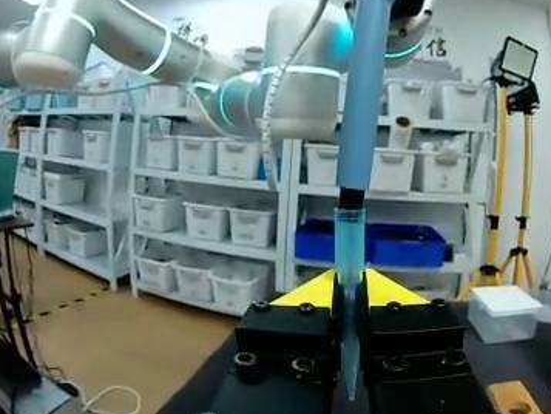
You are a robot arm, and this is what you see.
Operator: Is pixel (412, 82) more in the foreground than pixel (164, 10)? Write 1 for yes and 0 for no.
Robot: 1
Operator: What distance separates pixel (466, 187) from the camera, in meters? No need to be exact. Just the number.
Robot: 1.9
Operator: In the actual world, pixel (164, 10) is how far from pixel (179, 272), in meters? No need to be exact. Just the number.
Robot: 2.4
Operator: Guess how far pixel (179, 272) is from the lens. Give it in meters. No need to be exact. Just the number.
Robot: 2.1
